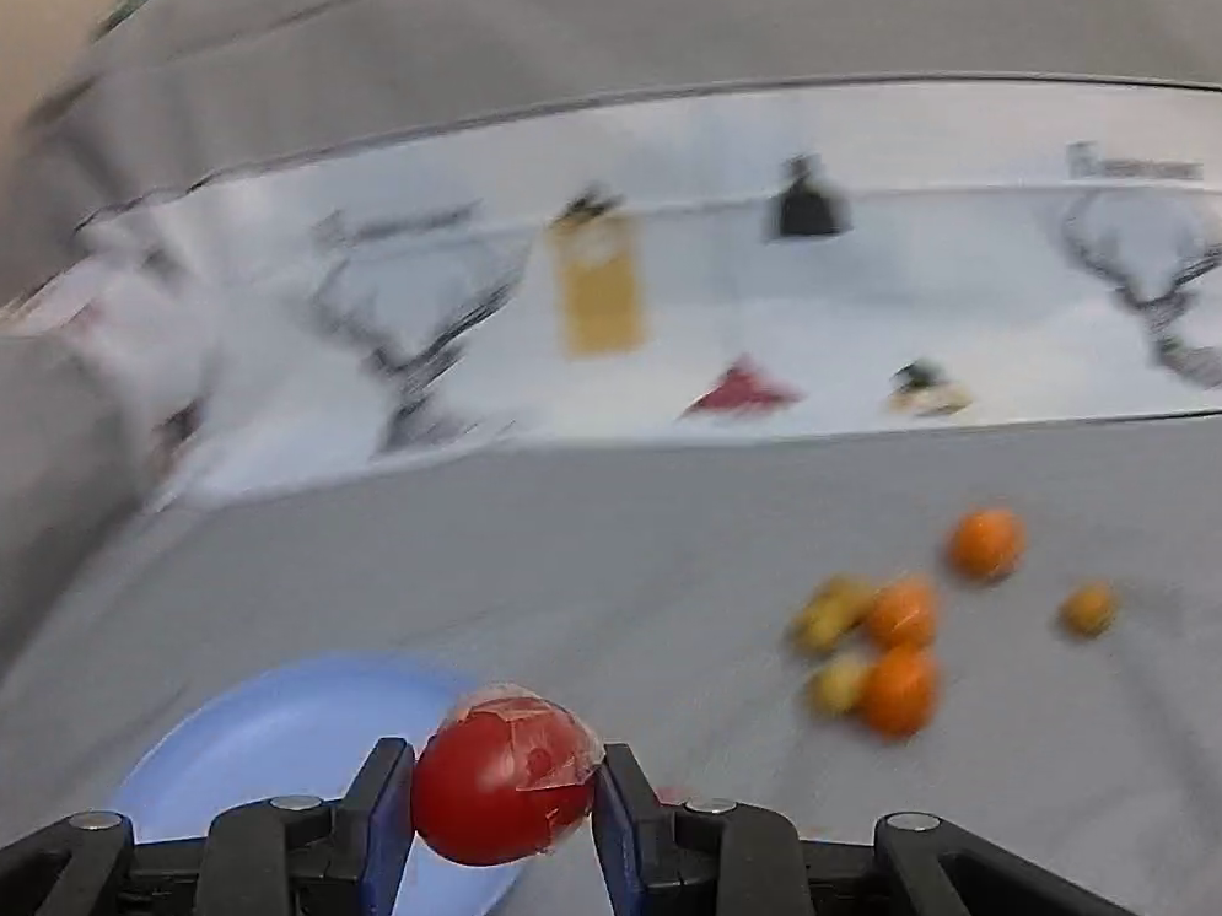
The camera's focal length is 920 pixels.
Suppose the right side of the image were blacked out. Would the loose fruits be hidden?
yes
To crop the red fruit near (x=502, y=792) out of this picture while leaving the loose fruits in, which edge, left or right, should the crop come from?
left
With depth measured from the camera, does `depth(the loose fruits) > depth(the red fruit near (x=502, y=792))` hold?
yes
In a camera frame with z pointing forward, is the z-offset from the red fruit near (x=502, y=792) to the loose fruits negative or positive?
positive
